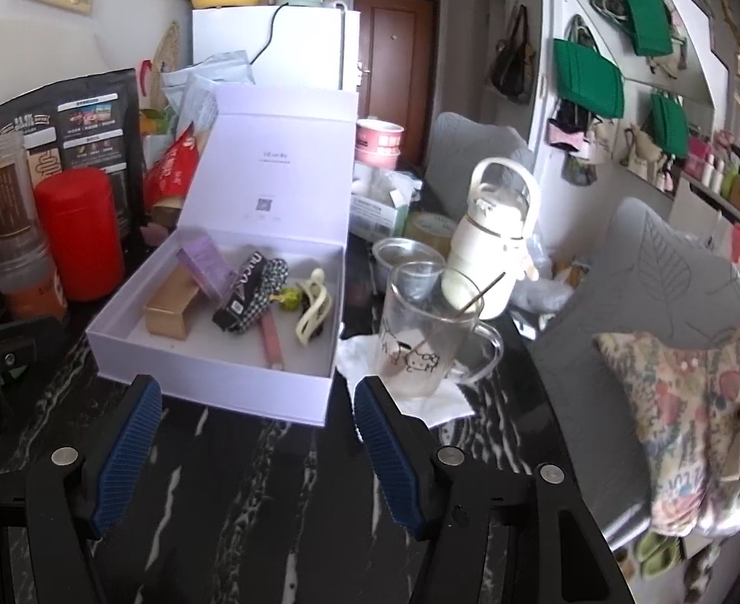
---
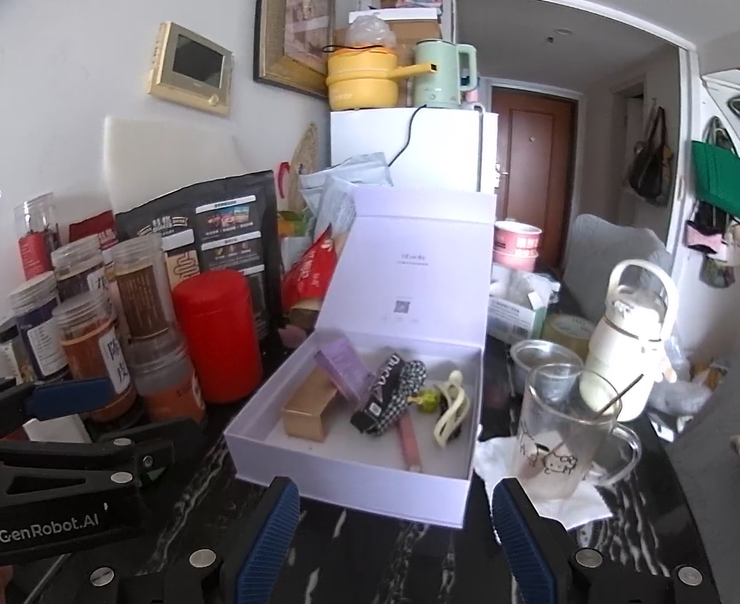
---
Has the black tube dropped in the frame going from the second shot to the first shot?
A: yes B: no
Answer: B
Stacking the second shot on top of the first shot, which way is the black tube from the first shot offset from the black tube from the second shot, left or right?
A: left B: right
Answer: A
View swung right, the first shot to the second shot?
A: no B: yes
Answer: A
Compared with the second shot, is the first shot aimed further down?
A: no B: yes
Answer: B
